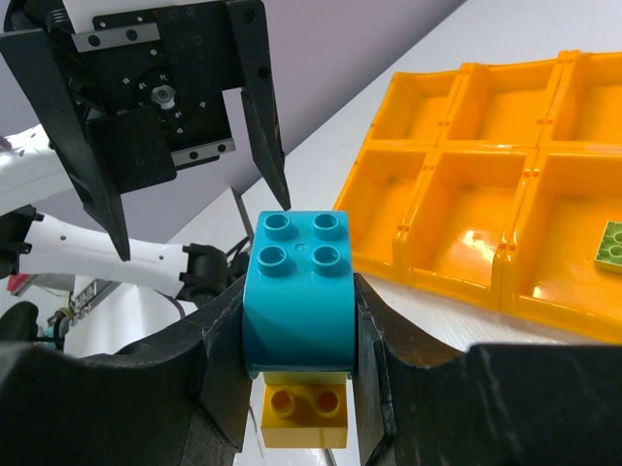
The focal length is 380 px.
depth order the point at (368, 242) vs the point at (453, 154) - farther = point at (368, 242)
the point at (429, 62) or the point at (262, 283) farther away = point at (429, 62)
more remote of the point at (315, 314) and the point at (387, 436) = point at (315, 314)
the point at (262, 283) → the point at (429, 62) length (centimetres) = 69.4
